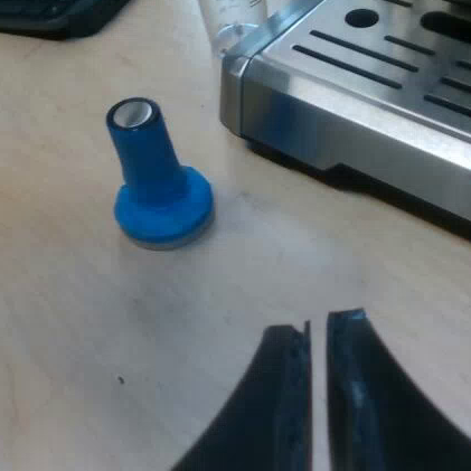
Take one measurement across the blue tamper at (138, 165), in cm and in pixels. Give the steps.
Real size ~ 7.4 cm
Edge pixels: (106, 117), (188, 241)
Size in pixels = sqrt((188 - 106)**2 + (241 - 117)**2) = 149 px
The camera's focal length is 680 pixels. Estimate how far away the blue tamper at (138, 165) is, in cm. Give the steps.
Distance from the camera = focal length * real size / size in pixels = 680 * 7.4 / 149 = 33.8 cm
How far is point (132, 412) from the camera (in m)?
0.29
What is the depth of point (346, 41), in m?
0.36
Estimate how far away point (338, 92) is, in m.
0.34
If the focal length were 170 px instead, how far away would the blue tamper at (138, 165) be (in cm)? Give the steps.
Distance from the camera = focal length * real size / size in pixels = 170 * 7.4 / 149 = 8.4 cm
